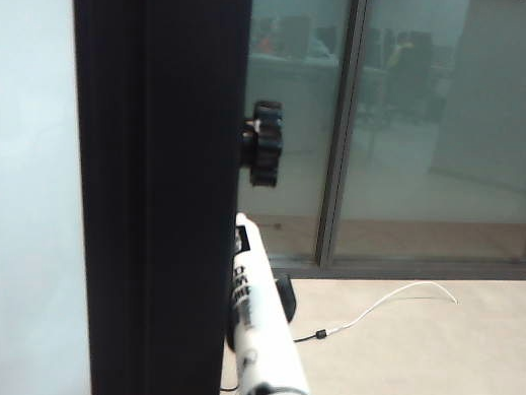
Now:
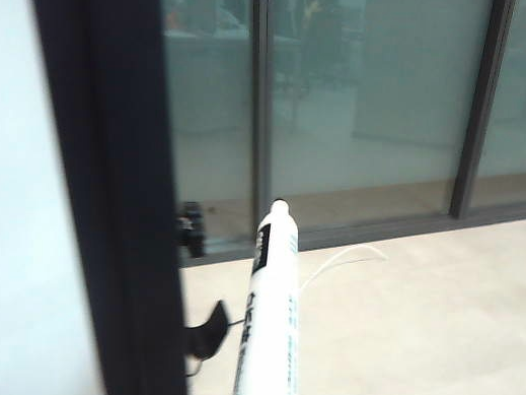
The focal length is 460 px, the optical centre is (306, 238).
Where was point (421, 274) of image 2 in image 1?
[491, 323]
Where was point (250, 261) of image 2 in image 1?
[310, 281]
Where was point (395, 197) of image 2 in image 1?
[471, 236]
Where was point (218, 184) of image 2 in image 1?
[288, 199]
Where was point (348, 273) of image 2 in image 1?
[410, 310]
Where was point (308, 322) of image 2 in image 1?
[362, 355]
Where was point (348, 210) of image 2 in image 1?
[418, 243]
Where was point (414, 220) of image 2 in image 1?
[489, 264]
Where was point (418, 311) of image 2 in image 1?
[484, 362]
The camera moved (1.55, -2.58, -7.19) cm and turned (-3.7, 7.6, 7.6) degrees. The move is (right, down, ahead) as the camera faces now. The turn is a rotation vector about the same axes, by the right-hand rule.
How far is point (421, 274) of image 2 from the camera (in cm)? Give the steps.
Match in image 1: (491, 323)
Lens distortion: small
Corrected for the turn = (491, 323) rotated by (3.7, -7.6, -7.6) degrees = (429, 270)
Disparity in x = 429 - 421 = 8 px, too small to triangulate
Depth by eye ~ 194.1 cm
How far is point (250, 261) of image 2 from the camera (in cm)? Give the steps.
Match in image 1: (310, 281)
Lens distortion: small
Corrected for the turn = (310, 281) rotated by (3.7, -7.6, -7.6) degrees = (253, 255)
Disparity in y = 255 - 261 = -6 px, too small to triangulate
Depth by eye ~ 194.2 cm
